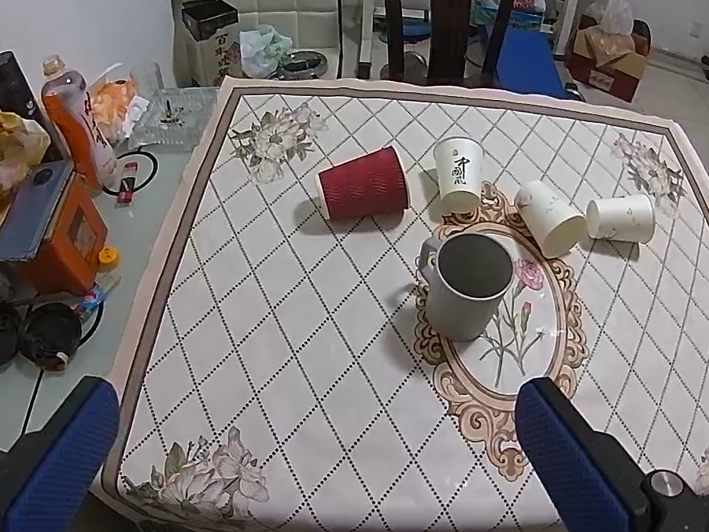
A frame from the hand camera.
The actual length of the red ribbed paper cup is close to 10.4 centimeters.
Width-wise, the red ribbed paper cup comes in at 7.3 centimeters.
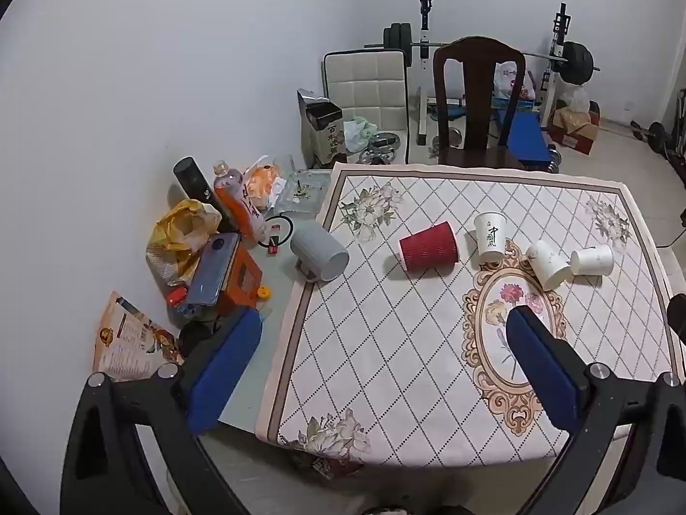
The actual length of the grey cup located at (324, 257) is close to 12.6 centimeters.
